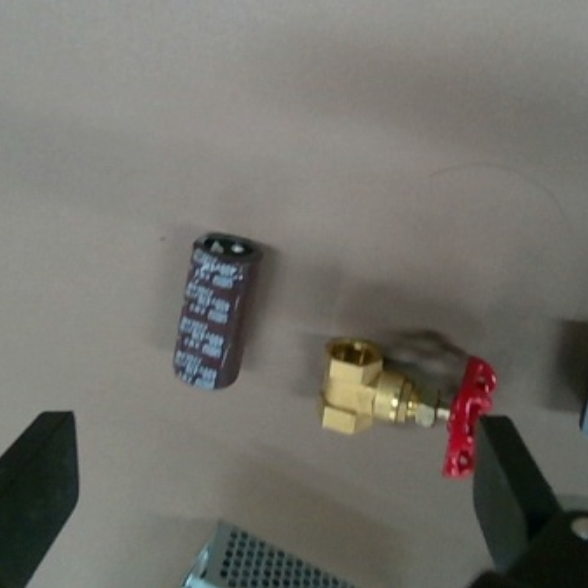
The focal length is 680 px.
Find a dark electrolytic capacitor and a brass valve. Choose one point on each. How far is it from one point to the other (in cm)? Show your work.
Dark electrolytic capacitor: at (225, 259), depth ≈ 27.4 cm
Brass valve: at (365, 393), depth ≈ 29.0 cm
Difference in the image plane ≈ 8.2 cm
Depth difference = 29.0 − 27.4 = 1.6 cm
Total distance = √(difference in the image plane² + depth difference²) = √(8.2² + 1.6²) = 8.4 cm
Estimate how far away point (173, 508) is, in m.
0.341
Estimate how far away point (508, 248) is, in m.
0.293
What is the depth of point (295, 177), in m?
0.292
